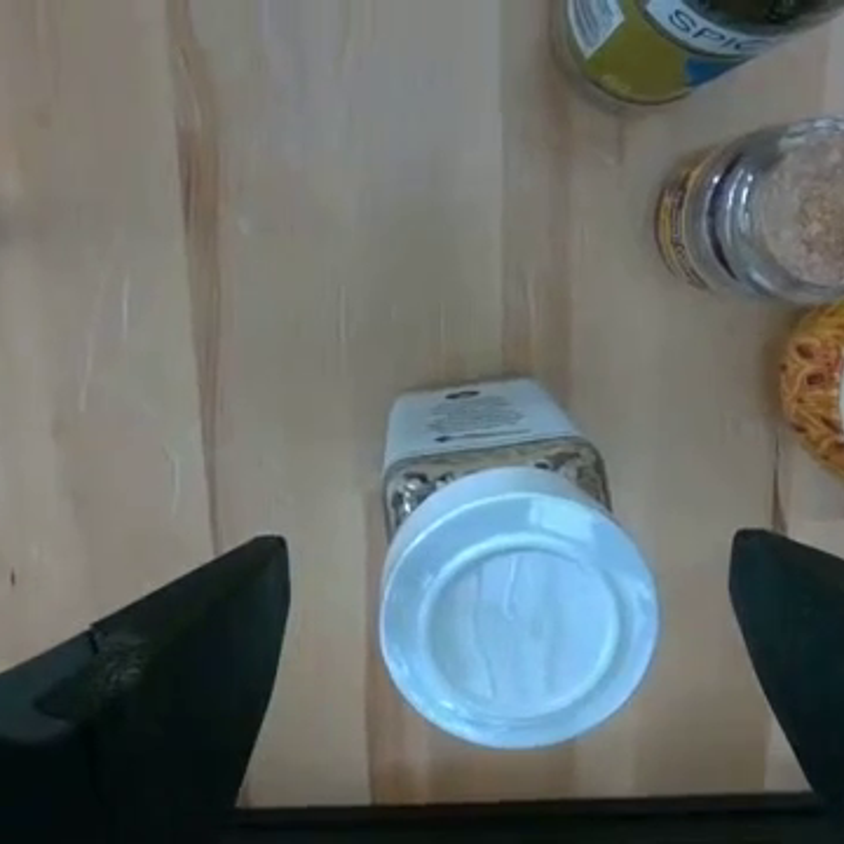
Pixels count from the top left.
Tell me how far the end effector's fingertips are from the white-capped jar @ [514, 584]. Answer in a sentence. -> The straight-line distance between the gripper tips and the white-capped jar @ [514, 584] is 0.7 cm.
